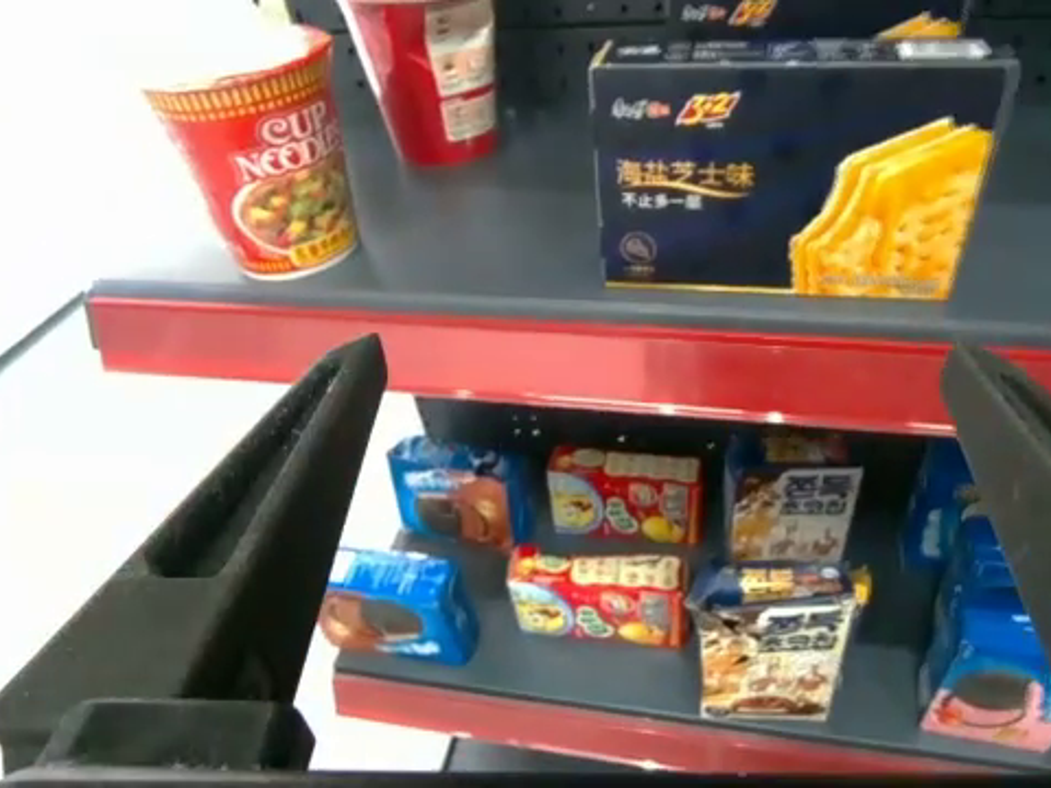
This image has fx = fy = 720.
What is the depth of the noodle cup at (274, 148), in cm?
33.9
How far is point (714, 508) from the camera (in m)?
0.718
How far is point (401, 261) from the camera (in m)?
0.384
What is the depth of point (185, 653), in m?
0.069
